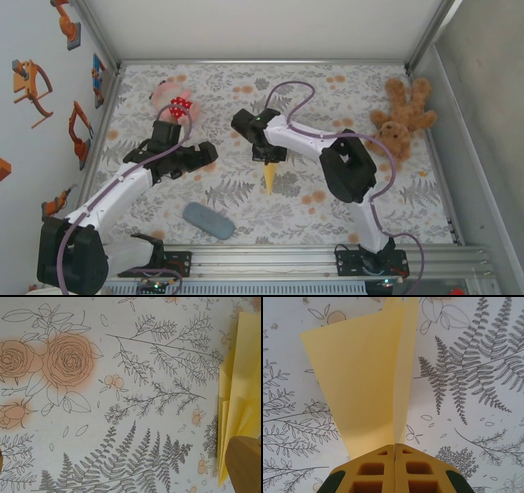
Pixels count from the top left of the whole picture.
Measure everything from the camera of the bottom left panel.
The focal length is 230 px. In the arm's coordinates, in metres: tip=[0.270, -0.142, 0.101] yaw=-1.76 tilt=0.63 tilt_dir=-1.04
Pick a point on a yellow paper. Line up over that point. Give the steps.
Yellow paper: pixel (253, 380)
Where the gripper would land: (53, 404)
Gap right in the picture ≈ 0.232 m
Gap up in the picture ≈ 0.002 m
Picture right, in the arm's axes = (cos(yaw), sin(yaw)) = (cos(-1.76), sin(-1.76)) = (-0.188, -0.982)
Picture up, in the arm's axes = (-sin(yaw), cos(yaw)) = (0.982, -0.188)
Move = gap right × picture right + gap up × picture up = 0.232 × (-0.188, -0.982) + 0.002 × (0.982, -0.188) = (-0.042, -0.228) m
Goal = tip + move = (0.270, -0.142) + (-0.042, -0.228) = (0.228, -0.370) m
Distance to move = √((-0.042)² + (-0.228)²) = 0.232 m
Lined up before moving (within 0.02 m)? 0.232 ≥ 0.02, so no
